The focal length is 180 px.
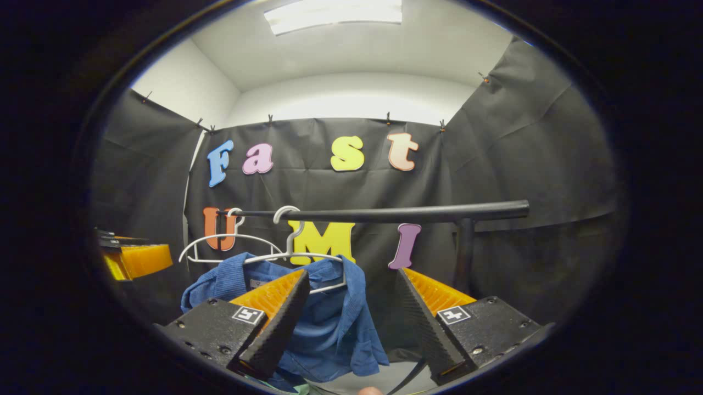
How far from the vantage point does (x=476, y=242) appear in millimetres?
593

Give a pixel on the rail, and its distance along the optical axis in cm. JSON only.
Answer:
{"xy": [384, 214], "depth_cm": 16.1}

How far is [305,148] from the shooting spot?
959 mm

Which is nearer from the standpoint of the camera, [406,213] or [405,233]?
[406,213]

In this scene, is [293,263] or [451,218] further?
[293,263]

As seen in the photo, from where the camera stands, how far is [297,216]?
0.774 feet

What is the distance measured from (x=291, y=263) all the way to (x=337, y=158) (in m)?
0.686

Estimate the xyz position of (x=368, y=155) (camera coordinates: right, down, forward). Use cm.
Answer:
(8.8, -30.7, 98.4)

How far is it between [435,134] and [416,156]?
342mm

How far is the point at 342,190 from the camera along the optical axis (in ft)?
2.968

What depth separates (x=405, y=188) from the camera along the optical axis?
35.64 inches

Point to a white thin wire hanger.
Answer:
(291, 253)

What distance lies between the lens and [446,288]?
9.5cm

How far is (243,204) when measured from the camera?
0.778 meters

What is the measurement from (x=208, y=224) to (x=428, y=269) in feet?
3.791

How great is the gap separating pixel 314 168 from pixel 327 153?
12.9cm

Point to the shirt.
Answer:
(328, 322)

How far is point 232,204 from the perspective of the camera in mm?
767

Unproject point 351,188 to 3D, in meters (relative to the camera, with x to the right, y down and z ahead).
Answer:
(-0.007, -0.077, 0.910)

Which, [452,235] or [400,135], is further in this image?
[400,135]
